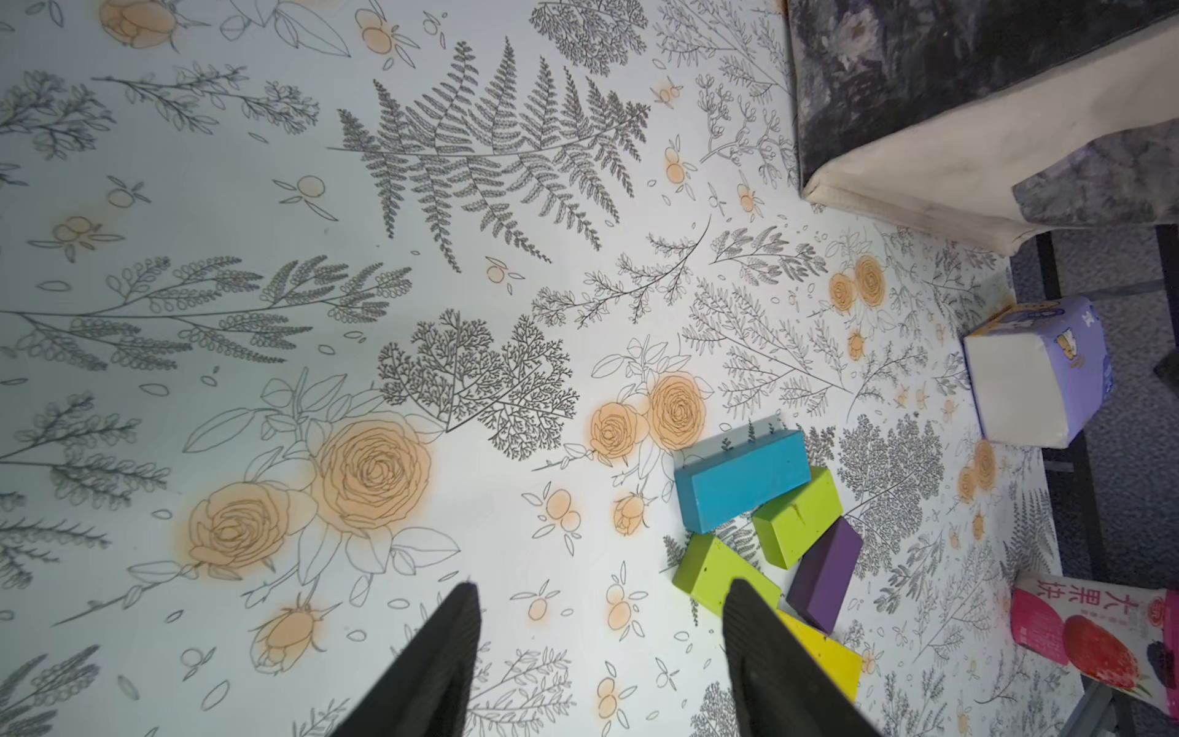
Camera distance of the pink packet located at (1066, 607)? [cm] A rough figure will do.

36 cm

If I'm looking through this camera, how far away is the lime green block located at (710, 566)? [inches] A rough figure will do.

8 in

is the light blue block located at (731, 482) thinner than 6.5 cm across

yep

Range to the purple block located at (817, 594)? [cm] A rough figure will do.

24 cm

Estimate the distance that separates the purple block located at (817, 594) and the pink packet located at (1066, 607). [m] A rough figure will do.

0.31 m

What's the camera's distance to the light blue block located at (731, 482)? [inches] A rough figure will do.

9 in

